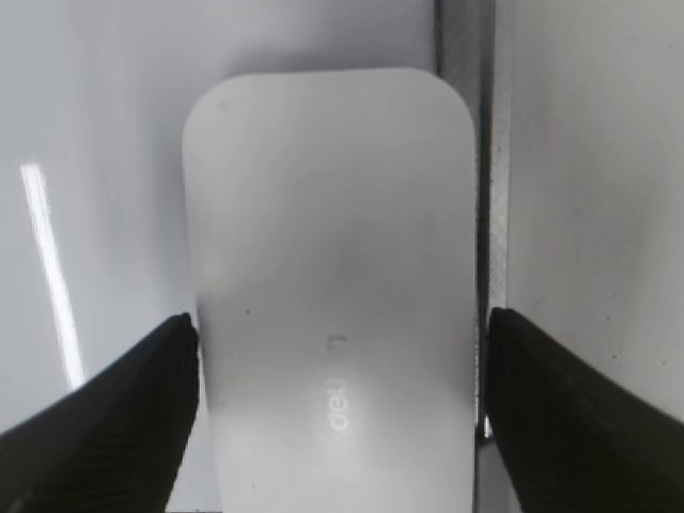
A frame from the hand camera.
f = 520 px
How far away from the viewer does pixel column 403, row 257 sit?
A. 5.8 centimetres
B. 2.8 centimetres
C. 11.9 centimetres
C
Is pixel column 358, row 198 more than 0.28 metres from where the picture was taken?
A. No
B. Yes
A
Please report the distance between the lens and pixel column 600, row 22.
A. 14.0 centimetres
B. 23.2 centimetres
A
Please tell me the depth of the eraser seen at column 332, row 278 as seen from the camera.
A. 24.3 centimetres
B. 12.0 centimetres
B
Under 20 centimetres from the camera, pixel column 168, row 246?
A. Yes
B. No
A
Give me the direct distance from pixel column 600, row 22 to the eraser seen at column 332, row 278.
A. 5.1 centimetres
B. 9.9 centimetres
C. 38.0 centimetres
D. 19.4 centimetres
B
